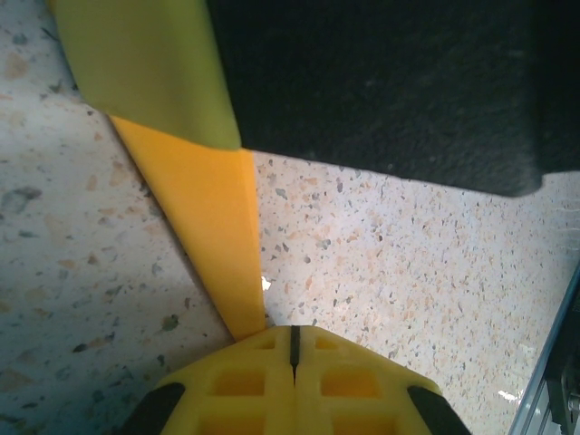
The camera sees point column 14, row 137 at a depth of 0.058 m.
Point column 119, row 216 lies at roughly 0.069 m from the camera.
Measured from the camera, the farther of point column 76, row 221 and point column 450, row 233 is point column 450, row 233.
